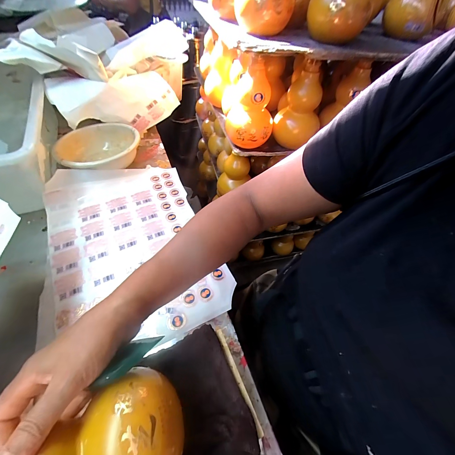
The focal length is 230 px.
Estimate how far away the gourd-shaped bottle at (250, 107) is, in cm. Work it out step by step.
Endpoints: (252, 56), (257, 147)
Physical span ≈ 19.0 cm
Span in pixels = √((257 - 252)² + (147 - 56)²) = 91 px
Distance from the camera = focal length × physical span / span in pixels = 230 × 19.0 / 91 = 48.0 cm
